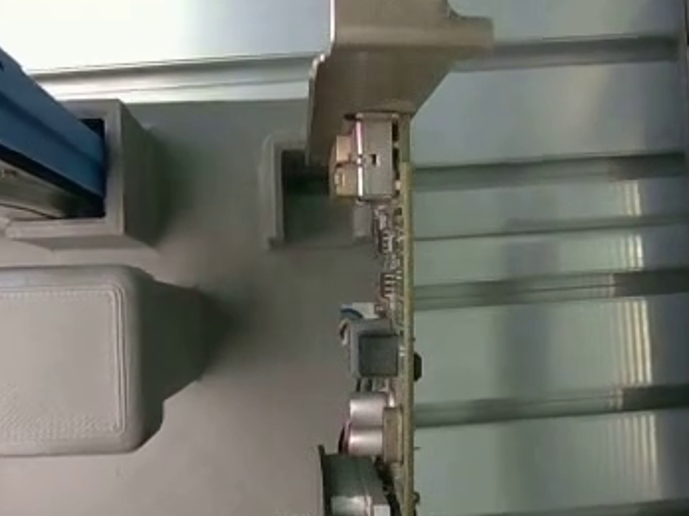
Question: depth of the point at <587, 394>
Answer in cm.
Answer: 26.6

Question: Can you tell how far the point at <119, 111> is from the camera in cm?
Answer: 21.8

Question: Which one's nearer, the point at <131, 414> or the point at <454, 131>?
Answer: point at <131, 414>

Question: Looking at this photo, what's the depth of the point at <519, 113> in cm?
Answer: 27.0

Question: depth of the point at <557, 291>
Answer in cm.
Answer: 26.8

